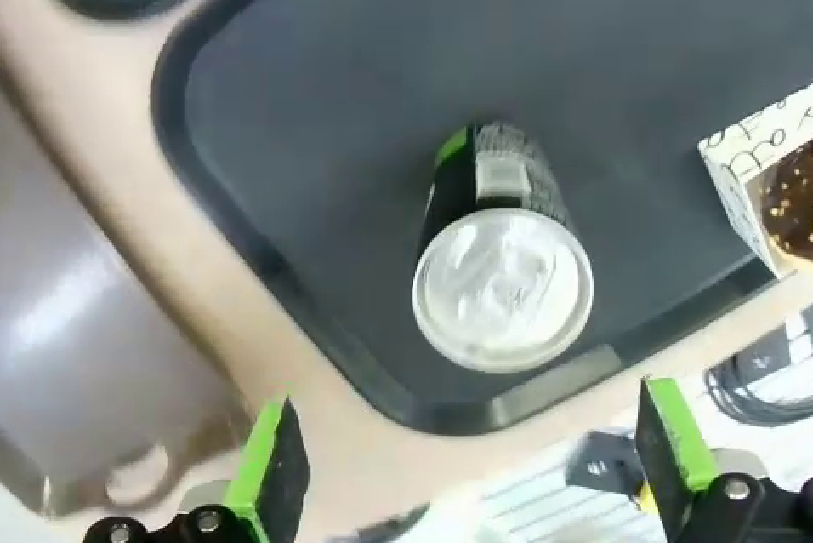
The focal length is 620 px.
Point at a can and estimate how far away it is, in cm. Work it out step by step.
Position in the image: (504, 274)
Opposite edges: (421, 234), (588, 263)
Size in the image = sqrt((588 - 421)^2 + (263 - 234)^2) = 169 px
Actual size: about 4.9 cm
Depth = focal length * actual size / size in the image = 620 * 4.9 / 169 = 18.0 cm
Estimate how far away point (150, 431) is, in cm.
35.4
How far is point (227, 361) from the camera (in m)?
0.33
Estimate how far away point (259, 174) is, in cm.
28.4
